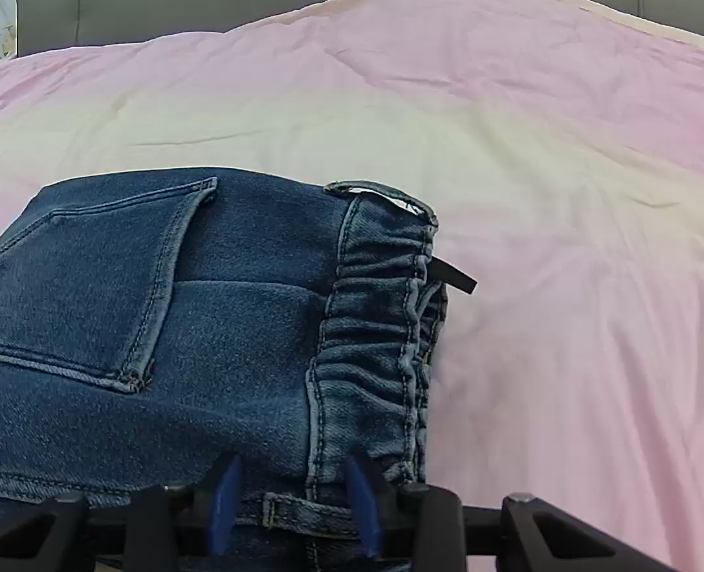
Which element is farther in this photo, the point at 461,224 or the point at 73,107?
the point at 73,107

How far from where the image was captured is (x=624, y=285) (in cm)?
30.0

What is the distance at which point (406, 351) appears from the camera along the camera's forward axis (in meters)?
0.171

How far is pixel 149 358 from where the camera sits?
0.170m

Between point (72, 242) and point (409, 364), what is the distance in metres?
0.189

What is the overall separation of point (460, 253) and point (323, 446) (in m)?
0.205

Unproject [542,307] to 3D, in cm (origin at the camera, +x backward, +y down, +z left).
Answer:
(-28.2, 1.0, -11.8)

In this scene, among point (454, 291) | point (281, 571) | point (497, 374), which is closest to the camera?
point (281, 571)

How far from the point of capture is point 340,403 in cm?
14.8

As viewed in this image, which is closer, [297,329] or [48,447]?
[48,447]

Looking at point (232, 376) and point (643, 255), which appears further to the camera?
point (643, 255)

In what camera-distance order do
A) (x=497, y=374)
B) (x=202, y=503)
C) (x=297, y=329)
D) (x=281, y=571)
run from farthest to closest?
(x=497, y=374)
(x=297, y=329)
(x=281, y=571)
(x=202, y=503)

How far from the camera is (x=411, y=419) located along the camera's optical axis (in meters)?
0.149

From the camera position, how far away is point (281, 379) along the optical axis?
0.163 m

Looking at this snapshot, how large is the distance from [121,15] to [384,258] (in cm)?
110.6

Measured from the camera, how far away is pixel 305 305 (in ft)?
0.648

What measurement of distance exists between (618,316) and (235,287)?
0.776ft

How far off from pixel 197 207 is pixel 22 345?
0.113m

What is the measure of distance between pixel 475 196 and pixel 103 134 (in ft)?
1.278

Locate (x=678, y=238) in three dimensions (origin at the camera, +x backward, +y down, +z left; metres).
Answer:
(-0.352, -0.052, -0.288)

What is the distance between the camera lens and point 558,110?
19.93 inches

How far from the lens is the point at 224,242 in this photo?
228mm

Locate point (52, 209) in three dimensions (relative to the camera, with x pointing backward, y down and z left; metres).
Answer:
(-0.250, -0.053, 0.179)
